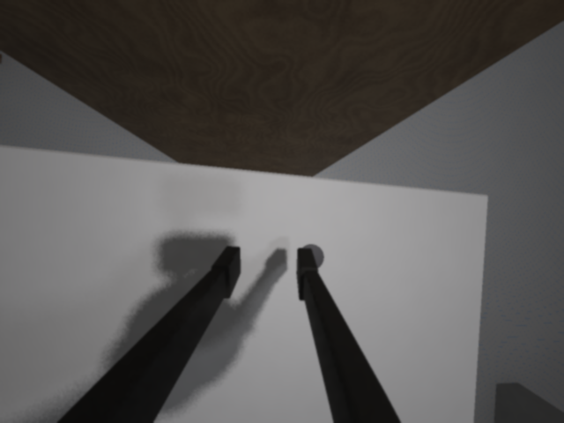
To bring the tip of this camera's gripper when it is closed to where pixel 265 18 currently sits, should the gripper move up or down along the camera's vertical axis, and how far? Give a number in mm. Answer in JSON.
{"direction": "up", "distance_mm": 210}

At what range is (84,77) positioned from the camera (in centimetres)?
29.3

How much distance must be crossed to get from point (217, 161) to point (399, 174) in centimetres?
98.3

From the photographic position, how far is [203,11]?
0.180 meters

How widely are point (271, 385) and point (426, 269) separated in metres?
0.177

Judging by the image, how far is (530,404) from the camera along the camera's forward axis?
1070mm

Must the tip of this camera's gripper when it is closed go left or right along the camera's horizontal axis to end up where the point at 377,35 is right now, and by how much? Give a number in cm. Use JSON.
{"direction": "right", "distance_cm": 10.1}

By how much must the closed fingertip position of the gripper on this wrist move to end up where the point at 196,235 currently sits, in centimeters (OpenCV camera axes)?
(-6.2, -1.3, 3.2)

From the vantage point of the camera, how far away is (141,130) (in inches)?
19.29

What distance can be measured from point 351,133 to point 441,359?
1.241 ft

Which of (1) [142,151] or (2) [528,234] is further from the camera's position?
(2) [528,234]

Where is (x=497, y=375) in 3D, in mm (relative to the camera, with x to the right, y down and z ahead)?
(1304, 995, 1200)

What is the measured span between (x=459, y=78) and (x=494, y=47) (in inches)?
1.78

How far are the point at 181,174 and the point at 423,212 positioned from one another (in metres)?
0.222

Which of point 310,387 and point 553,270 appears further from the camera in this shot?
point 553,270

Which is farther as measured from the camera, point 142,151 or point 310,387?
point 142,151

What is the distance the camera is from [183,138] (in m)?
0.524

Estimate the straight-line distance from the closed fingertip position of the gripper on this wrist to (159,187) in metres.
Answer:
0.108

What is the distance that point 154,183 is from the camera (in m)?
0.159

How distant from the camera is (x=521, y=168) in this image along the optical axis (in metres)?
1.226

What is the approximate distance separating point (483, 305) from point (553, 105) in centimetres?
134.4

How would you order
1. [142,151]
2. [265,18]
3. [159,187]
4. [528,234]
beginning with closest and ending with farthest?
1. [159,187]
2. [265,18]
3. [142,151]
4. [528,234]

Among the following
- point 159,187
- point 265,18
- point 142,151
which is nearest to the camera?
point 159,187

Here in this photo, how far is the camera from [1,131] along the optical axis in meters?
0.874

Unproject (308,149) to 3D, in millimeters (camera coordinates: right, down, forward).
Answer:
(72, -167, 532)

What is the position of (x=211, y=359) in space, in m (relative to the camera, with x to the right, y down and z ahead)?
(-0.058, 0.123, 0.164)

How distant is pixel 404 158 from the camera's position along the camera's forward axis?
112.4 centimetres
